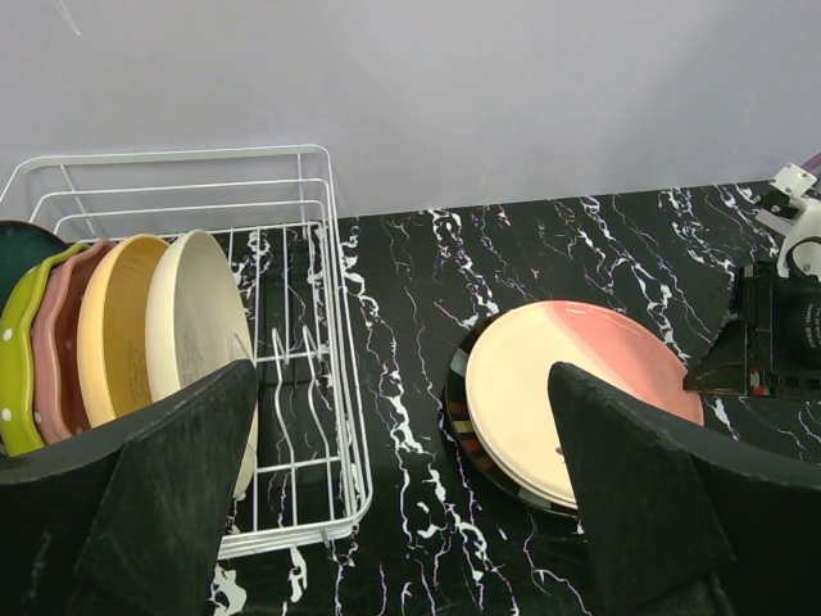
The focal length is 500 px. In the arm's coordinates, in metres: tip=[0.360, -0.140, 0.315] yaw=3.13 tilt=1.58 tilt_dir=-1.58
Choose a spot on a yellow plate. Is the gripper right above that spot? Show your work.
Yellow plate: at (18, 429)
Where the gripper would land: (381, 597)
Error right in the picture ≈ -0.206 m
Error up in the picture ≈ 0.045 m
Picture right, in the arm's axes = (cos(yaw), sin(yaw)) = (cos(3.13), sin(3.13)) = (-1.000, 0.012)
Picture up, in the arm's axes = (-sin(yaw), cos(yaw)) = (-0.012, -1.000)
Move = error right * picture right + error up * picture up = -0.206 * (-1.000, 0.012) + 0.045 * (-0.012, -1.000) = (0.205, -0.047) m
Goal = tip + move = (0.360, -0.140) + (0.205, -0.047) = (0.565, -0.187) m
Length of the move = sqrt(0.205^2 + (-0.047)^2) = 0.210 m
Lined up (within 0.02 m)? 0.210 >= 0.02, so no
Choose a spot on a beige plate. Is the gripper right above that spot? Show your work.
Beige plate: at (540, 334)
Where the gripper would land: (381, 597)
Error right in the picture ≈ 0.147 m
Error up in the picture ≈ 0.228 m
Picture right, in the arm's axes = (cos(yaw), sin(yaw)) = (cos(3.13), sin(3.13)) = (-1.000, 0.012)
Picture up, in the arm's axes = (-sin(yaw), cos(yaw)) = (-0.012, -1.000)
Move = error right * picture right + error up * picture up = 0.147 * (-1.000, 0.012) + 0.228 * (-0.012, -1.000) = (-0.150, -0.226) m
Goal = tip + move = (0.360, -0.140) + (-0.150, -0.226) = (0.210, -0.366) m
Length of the move = sqrt((-0.150)^2 + (-0.226)^2) = 0.271 m
Lined up (within 0.02 m)? 0.271 >= 0.02, so no
